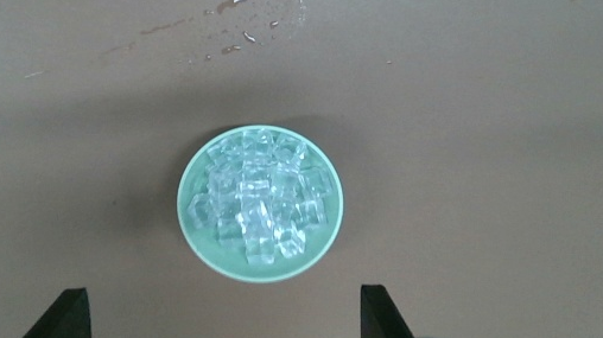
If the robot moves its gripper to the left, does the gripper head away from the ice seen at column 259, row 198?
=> yep
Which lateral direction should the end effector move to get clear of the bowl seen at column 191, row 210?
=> right
